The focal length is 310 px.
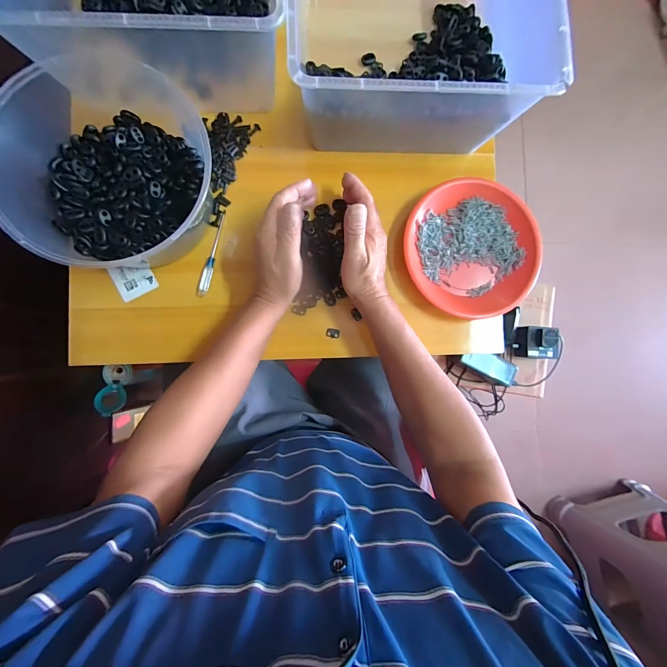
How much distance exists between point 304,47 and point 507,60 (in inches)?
10.91

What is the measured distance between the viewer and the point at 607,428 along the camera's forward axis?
1.447m

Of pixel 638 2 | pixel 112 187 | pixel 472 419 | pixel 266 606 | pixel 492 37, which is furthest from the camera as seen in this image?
pixel 638 2

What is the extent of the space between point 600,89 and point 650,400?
49.92 inches

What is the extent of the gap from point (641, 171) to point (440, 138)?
4.515 feet

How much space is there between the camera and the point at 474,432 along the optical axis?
1.134ft

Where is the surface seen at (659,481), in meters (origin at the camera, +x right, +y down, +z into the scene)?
(1.305, 0.594, 1.256)

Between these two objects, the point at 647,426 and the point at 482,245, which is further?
the point at 647,426

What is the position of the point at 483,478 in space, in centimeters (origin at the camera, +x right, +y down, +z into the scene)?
(15.6, 15.1, 32.6)

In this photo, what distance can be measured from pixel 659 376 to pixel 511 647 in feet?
4.909

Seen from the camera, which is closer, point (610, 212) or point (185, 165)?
point (185, 165)

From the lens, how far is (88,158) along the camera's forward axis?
1.287 feet

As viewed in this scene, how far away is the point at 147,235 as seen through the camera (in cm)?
39.1

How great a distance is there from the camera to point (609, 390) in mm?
1411

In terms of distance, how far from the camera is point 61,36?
0.362 m

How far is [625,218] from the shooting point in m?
1.275

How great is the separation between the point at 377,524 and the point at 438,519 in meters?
0.064

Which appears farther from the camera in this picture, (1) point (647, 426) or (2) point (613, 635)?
(1) point (647, 426)

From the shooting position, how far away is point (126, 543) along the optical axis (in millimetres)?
233

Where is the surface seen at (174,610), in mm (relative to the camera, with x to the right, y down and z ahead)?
(-96, 167, 189)

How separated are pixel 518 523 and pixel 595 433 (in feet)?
5.481

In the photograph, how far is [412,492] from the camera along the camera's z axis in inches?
13.75

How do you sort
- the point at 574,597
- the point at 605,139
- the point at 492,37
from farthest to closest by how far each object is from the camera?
the point at 605,139, the point at 492,37, the point at 574,597
